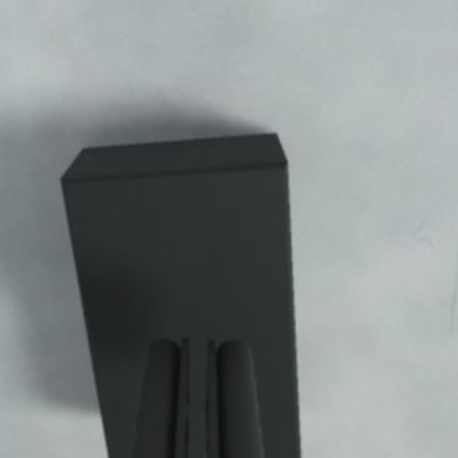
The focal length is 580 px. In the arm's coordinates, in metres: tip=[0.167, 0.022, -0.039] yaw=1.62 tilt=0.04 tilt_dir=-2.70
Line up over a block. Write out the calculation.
Block: at (188, 276)
Where the gripper would land: (199, 335)
Offset right in the picture ≈ -0.003 m
Offset up in the picture ≈ 0.015 m
Picture right, in the arm's axes = (cos(yaw), sin(yaw)) = (cos(1.62), sin(1.62)) = (-0.049, 0.999)
Picture up, in the arm's axes = (-sin(yaw), cos(yaw)) = (-0.999, -0.049)
Move = offset right × picture right + offset up × picture up = -0.003 × (-0.049, 0.999) + 0.015 × (-0.999, -0.049) = (-0.015, -0.004) m
New position = tip + move = (0.167, 0.022) + (-0.015, -0.004) = (0.152, 0.018) m
Distance to move = √((-0.015)² + (-0.004)²) = 0.016 m
Lined up to begin with (within 0.02 m)? 0.016 < 0.02, so yes
